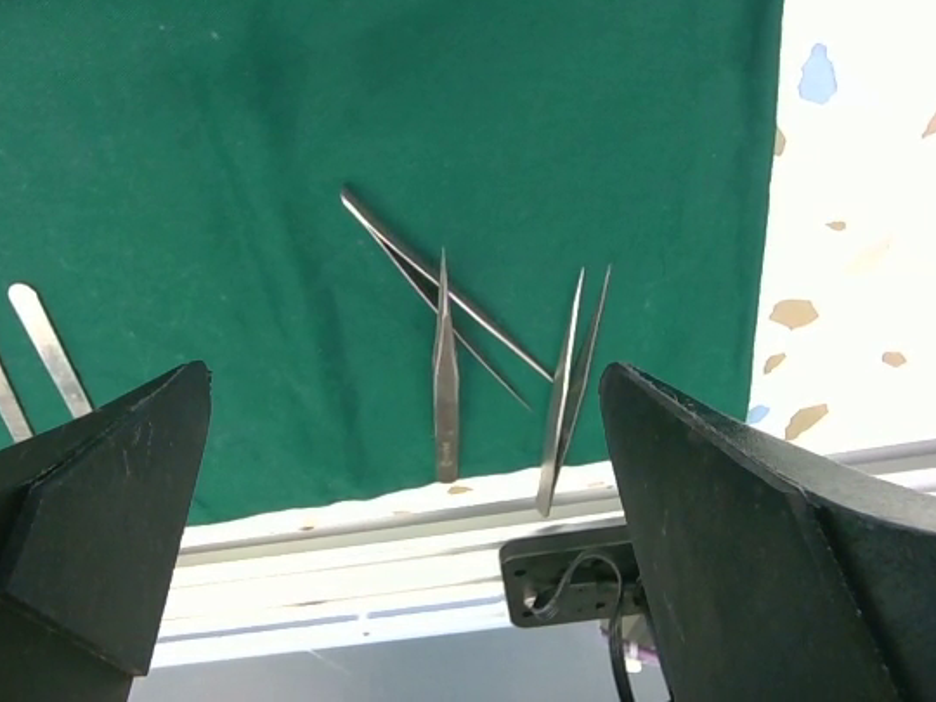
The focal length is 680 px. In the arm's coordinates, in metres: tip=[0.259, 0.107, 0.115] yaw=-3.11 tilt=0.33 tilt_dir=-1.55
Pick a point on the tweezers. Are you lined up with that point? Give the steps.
Tweezers: pixel (572, 373)
Going straight down, the gripper lands at: (405, 191)
Error right in the picture ≈ 0.071 m
Error up in the picture ≈ -0.085 m
Picture right, in the arm's axes = (cos(yaw), sin(yaw)) = (cos(-3.11), sin(-3.11)) = (-1.000, -0.032)
Picture up, in the arm's axes = (-sin(yaw), cos(yaw)) = (0.032, -1.000)
Move = error right · picture right + error up · picture up = 0.071 · (-1.000, -0.032) + (-0.085) · (0.032, -1.000) = (-0.074, 0.083) m
Target = tip + move = (0.259, 0.107) + (-0.074, 0.083) = (0.185, 0.190) m
Length of the move = √((-0.074)² + 0.083²) = 0.111 m
Lined up (within 0.02 m)? 0.111 ≥ 0.02, so no
